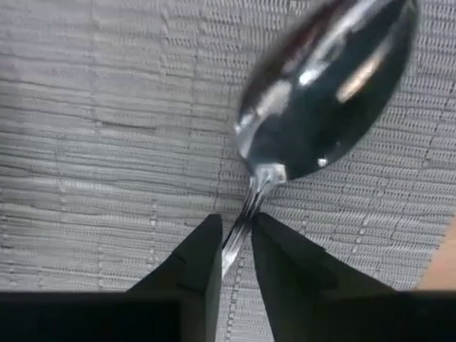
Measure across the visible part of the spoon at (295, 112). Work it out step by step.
Physical span ~ 4.0 cm
Opposite edges: (253, 70), (340, 158)
Span in the image = sqrt((340 - 253)**2 + (158 - 70)**2) = 124 px
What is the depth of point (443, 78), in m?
0.096
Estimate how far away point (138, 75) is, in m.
0.095
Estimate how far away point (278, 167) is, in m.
0.101
